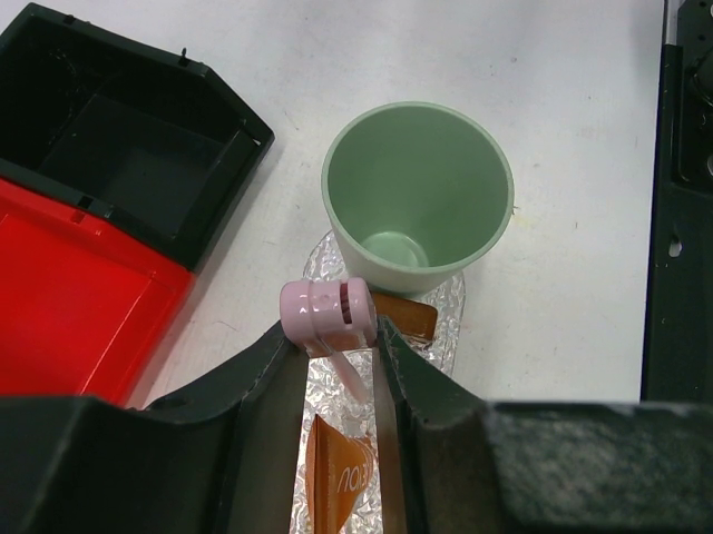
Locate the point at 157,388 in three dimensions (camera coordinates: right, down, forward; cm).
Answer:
(-13.4, 8.0, 29.7)

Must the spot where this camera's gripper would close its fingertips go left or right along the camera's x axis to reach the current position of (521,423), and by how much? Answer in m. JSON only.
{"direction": "right", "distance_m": 0.017}

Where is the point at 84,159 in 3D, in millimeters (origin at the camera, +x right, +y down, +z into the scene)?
(-217, -90, 348)

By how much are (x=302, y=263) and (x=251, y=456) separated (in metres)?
0.256

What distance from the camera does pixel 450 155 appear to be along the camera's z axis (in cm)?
23.0

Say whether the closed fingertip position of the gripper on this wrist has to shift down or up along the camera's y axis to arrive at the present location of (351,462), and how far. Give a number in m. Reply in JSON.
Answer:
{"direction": "down", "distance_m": 0.058}

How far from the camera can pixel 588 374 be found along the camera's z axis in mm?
303

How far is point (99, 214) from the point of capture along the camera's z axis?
25.0 cm

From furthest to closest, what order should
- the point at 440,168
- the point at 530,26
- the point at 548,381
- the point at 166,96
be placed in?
the point at 530,26 > the point at 166,96 > the point at 548,381 > the point at 440,168

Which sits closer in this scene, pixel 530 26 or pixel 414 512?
pixel 414 512

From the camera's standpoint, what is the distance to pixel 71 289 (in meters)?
0.315

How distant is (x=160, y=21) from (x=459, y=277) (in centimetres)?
35.2

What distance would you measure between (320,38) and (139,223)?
240 millimetres

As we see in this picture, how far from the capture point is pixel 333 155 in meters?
0.203

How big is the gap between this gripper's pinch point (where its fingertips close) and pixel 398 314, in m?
0.084

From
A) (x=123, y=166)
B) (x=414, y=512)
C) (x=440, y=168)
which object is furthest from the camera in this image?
(x=123, y=166)

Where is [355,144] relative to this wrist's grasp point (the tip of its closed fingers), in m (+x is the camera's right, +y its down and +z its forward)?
(0.006, -0.081, 0.068)

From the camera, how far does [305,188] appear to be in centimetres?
34.4

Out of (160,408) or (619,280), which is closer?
(160,408)

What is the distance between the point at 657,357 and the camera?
0.307 metres

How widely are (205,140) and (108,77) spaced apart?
3.26 inches

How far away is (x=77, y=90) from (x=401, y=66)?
0.269 m

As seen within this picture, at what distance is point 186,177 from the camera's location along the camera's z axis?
1.132 feet

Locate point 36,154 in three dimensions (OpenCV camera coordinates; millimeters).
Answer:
(-247, -92, 336)

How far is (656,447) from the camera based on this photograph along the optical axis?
0.031 meters

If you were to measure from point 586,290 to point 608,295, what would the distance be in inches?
0.65

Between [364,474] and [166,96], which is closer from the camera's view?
[364,474]
